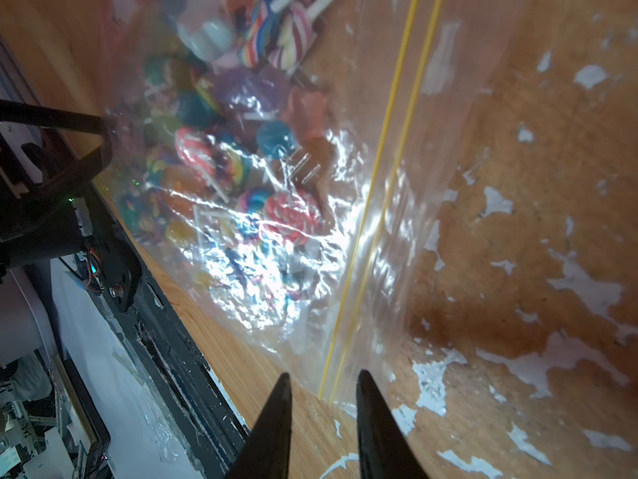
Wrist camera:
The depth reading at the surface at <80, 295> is 37.3 cm.
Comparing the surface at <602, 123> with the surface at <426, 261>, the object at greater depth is the surface at <426, 261>.
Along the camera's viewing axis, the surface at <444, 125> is 8.6 cm out.
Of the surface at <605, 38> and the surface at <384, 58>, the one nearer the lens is the surface at <605, 38>.
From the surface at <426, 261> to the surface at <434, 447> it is 7.8 cm.
